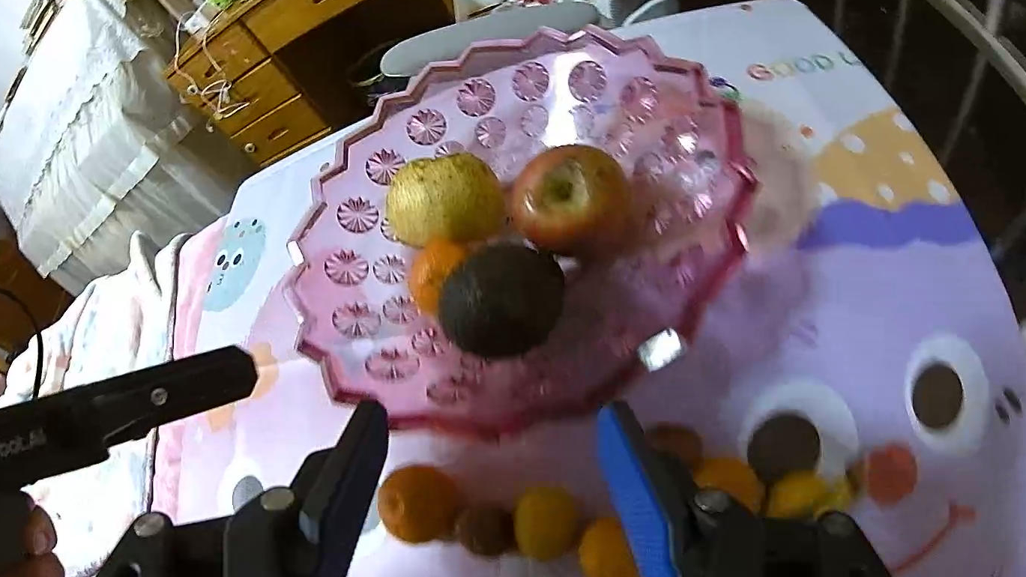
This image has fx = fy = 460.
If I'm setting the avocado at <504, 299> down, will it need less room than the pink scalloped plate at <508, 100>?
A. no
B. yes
B
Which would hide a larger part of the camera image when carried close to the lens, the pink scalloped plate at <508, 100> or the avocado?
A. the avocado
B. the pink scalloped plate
B
